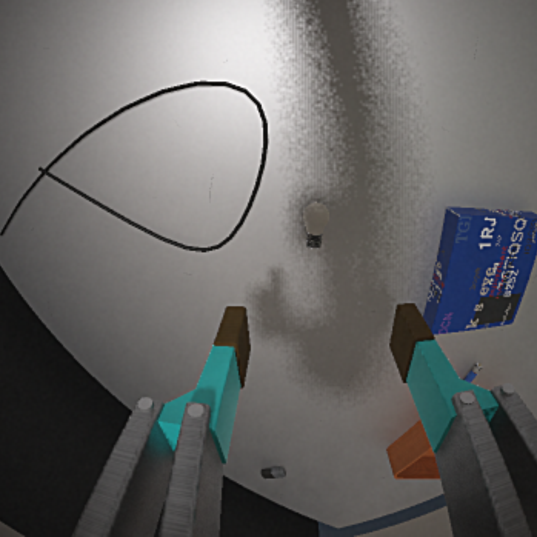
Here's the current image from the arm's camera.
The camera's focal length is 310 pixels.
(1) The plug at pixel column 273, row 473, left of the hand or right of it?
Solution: left
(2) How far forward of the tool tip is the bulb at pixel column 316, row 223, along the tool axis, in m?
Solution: 0.108 meters
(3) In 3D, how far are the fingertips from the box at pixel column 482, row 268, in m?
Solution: 0.190 meters
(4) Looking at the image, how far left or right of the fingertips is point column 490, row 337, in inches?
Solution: 8.4 inches right
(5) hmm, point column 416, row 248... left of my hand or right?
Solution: right
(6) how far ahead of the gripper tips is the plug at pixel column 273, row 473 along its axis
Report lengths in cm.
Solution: 12.1 centimeters
